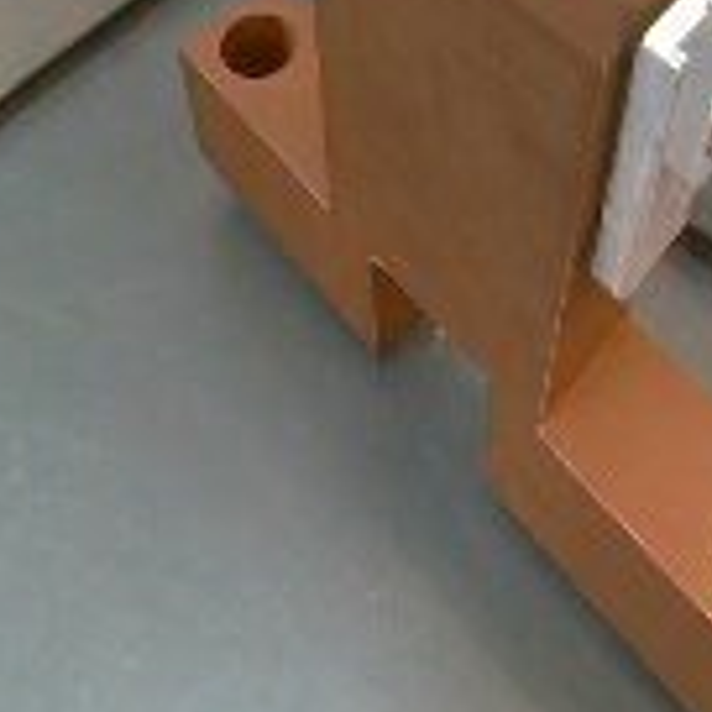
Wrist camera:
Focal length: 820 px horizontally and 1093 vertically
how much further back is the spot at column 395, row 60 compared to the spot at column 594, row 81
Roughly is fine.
36 millimeters.
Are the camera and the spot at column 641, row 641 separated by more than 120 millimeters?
Yes.
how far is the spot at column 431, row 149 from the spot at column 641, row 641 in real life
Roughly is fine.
89 millimeters.
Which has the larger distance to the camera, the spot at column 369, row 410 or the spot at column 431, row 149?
The spot at column 369, row 410.
